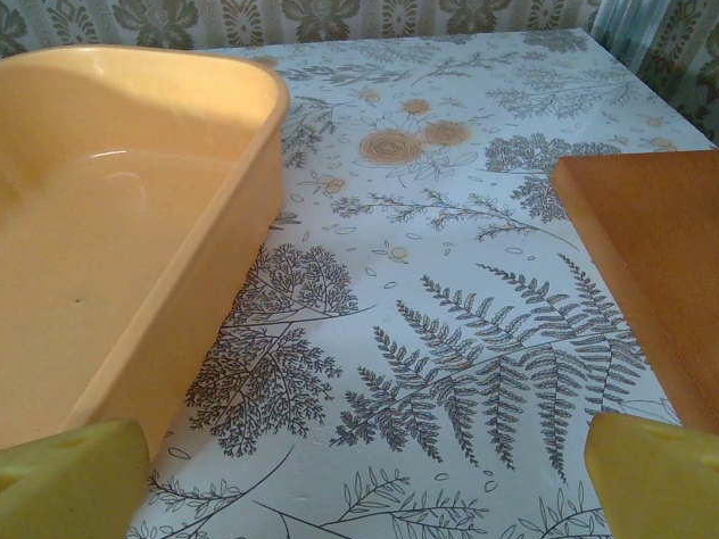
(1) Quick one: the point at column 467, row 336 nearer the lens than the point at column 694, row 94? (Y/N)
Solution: Y.
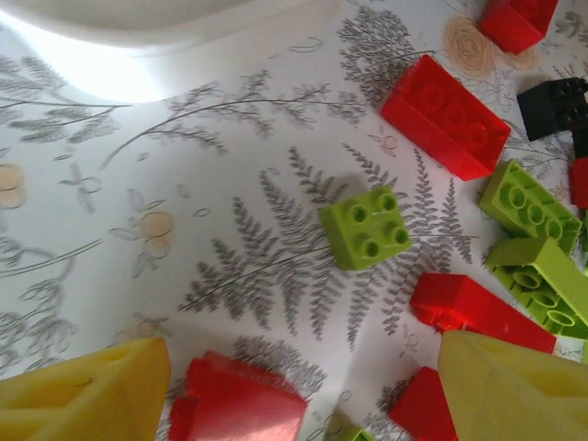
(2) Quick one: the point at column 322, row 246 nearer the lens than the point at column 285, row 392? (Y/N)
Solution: N.
